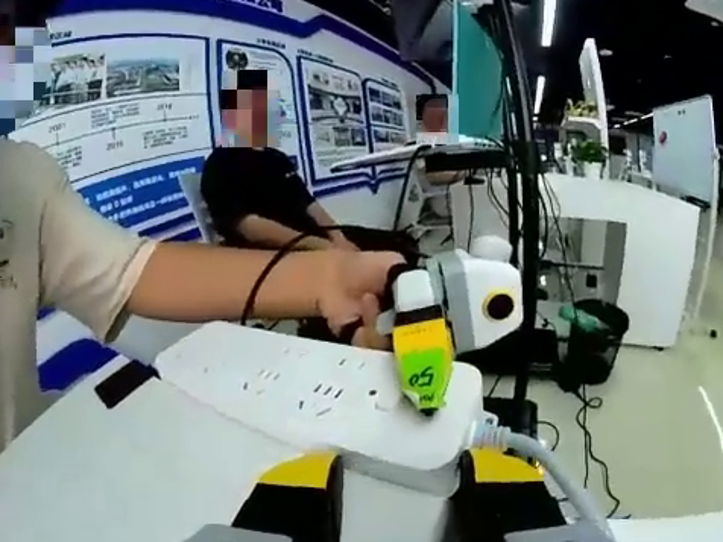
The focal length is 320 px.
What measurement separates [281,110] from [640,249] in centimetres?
228.1

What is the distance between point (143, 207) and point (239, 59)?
1.111 m

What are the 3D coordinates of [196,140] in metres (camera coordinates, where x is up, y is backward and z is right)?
(0.722, -1.455, -0.898)

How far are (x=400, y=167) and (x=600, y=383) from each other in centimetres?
338.3

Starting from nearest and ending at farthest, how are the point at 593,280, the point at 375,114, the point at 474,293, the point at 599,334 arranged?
the point at 474,293, the point at 599,334, the point at 593,280, the point at 375,114

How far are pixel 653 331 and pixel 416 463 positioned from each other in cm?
167.1

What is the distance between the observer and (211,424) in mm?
148

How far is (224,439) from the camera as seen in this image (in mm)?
136

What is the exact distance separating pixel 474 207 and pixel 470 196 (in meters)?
0.056

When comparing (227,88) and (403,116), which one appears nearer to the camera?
(227,88)

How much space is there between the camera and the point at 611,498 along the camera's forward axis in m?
0.515

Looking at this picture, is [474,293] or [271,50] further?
[271,50]

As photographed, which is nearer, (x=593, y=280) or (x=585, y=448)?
(x=585, y=448)

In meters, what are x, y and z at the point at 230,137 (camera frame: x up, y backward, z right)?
(0.800, -1.655, -0.785)

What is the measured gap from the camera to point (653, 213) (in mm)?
913

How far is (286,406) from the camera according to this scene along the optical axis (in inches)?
5.59

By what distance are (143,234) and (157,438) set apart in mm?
1467

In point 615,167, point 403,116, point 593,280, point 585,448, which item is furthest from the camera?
point 403,116

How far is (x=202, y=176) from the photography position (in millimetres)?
994

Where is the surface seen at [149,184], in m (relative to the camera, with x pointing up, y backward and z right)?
(0.443, -1.250, -1.026)

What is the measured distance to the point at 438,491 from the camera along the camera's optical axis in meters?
0.094

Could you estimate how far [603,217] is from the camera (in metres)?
1.066

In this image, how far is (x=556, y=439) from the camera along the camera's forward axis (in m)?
0.799
